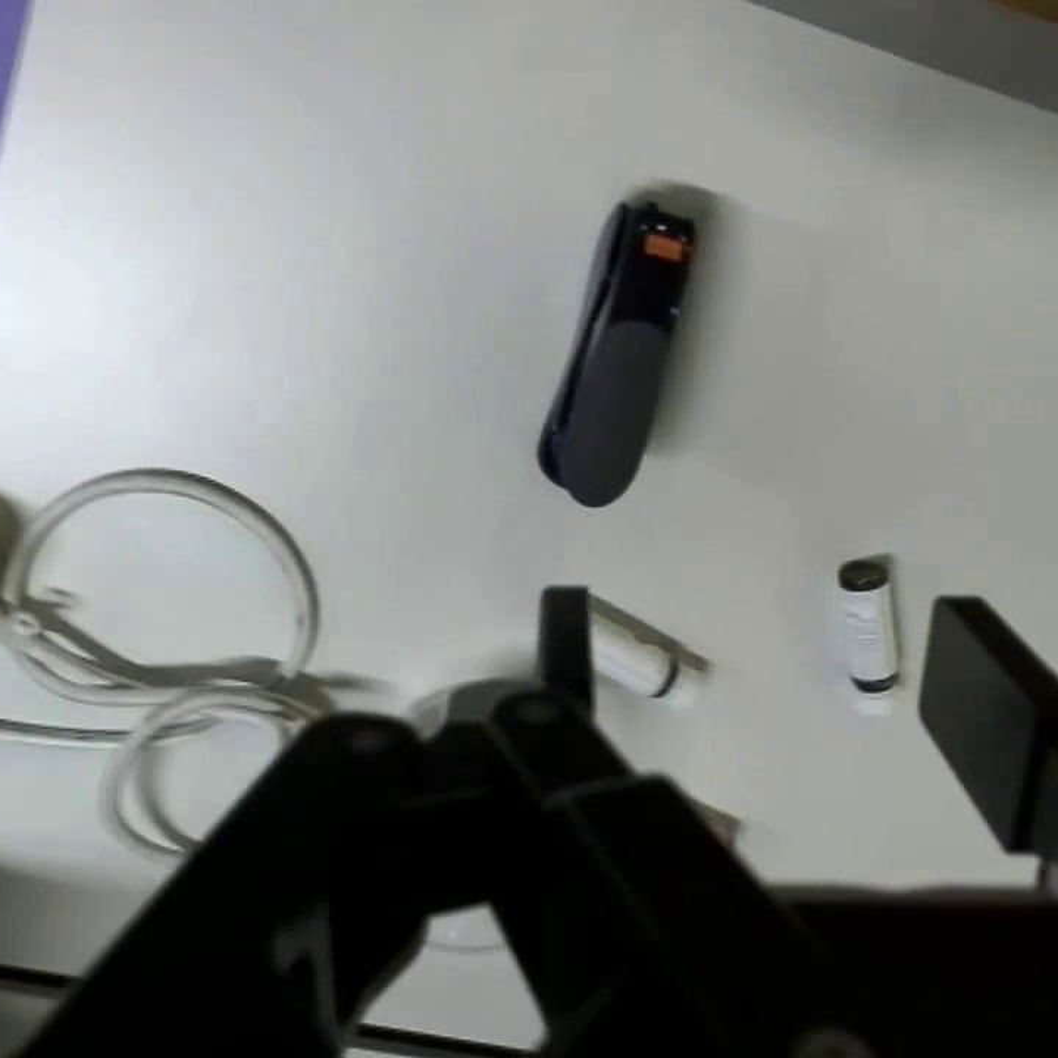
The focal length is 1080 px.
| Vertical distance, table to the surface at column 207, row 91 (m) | 0.00 |
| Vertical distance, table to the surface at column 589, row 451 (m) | 0.05 |
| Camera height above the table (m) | 0.49 |
